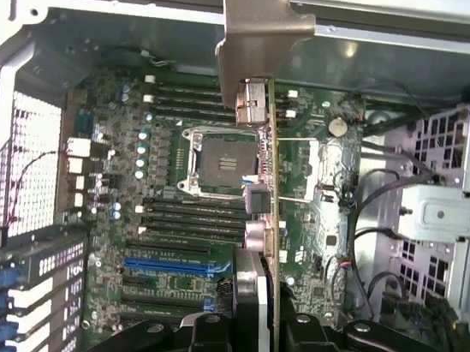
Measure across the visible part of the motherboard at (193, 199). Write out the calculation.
True size ≈ 28.6 cm
Edges: (81, 208), (347, 189)
Apparent size = √((347 − 81)² + (208 − 189)²) = 267 px
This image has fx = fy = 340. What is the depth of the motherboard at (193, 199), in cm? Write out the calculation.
Distance from the camera = focal length × true size / apparent size = 340 × 28.6 / 267 = 36.4 cm
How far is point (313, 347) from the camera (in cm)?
8.8
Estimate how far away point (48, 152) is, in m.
0.30
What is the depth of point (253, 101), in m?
0.12
